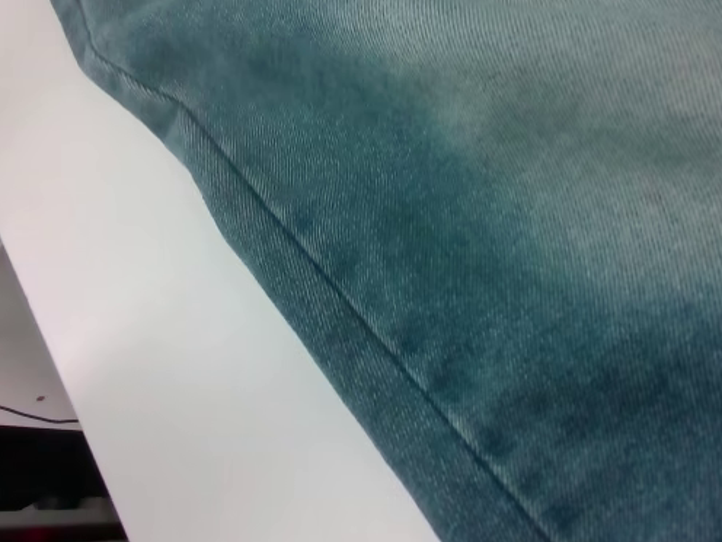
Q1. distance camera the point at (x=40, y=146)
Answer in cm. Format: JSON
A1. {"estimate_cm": 33.2}

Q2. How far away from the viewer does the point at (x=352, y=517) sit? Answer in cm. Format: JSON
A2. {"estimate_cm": 23.7}

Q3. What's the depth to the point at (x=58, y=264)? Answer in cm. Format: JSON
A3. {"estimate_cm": 31.3}

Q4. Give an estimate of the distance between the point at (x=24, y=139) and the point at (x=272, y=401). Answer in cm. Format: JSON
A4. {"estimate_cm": 15.6}

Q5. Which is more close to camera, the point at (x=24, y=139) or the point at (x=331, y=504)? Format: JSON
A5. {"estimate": "point at (x=331, y=504)"}

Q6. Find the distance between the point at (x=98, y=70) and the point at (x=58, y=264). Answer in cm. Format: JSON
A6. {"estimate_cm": 7.0}

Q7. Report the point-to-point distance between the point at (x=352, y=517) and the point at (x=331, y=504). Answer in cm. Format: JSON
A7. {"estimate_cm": 0.8}

